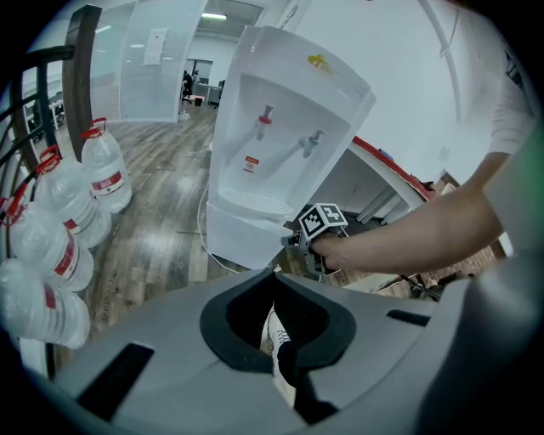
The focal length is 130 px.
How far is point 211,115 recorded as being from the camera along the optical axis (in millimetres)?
2448

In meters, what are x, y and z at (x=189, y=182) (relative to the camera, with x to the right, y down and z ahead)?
(-0.652, -0.270, 0.913)

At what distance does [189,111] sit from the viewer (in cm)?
224.6

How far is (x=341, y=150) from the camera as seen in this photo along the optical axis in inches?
10.83

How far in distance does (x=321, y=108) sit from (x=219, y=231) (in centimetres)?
49.8

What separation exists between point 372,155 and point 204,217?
941mm

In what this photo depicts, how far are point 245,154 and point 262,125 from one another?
0.302 feet

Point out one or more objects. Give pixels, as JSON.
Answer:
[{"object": "white water dispenser", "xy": [280, 128]}]

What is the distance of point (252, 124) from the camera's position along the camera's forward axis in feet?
0.779

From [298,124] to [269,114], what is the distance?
67mm

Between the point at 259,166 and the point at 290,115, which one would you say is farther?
the point at 259,166

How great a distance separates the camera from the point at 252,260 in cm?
61.1

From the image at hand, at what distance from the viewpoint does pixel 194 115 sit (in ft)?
7.004

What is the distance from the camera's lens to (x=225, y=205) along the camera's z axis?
36.9 centimetres

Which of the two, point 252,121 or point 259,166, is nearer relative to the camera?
point 252,121

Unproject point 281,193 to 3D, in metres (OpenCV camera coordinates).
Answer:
(0.032, -0.071, 0.398)

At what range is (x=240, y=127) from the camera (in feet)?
0.789

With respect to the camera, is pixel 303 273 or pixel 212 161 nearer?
pixel 212 161
